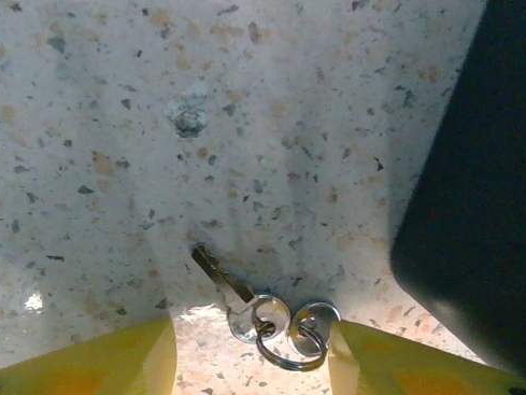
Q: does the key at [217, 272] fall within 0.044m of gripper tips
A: Yes
